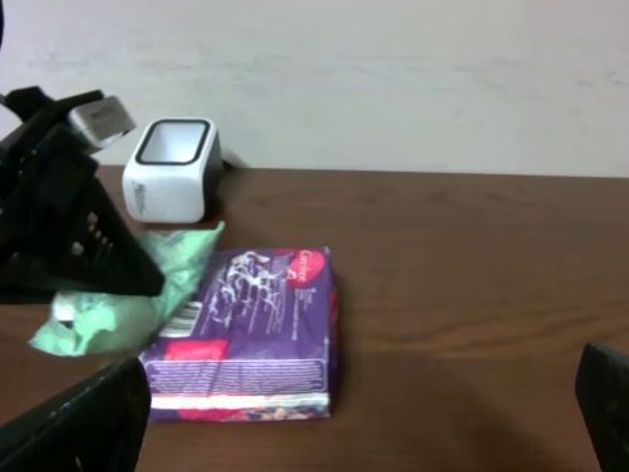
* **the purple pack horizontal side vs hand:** Left
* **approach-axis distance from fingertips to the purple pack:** 120 mm
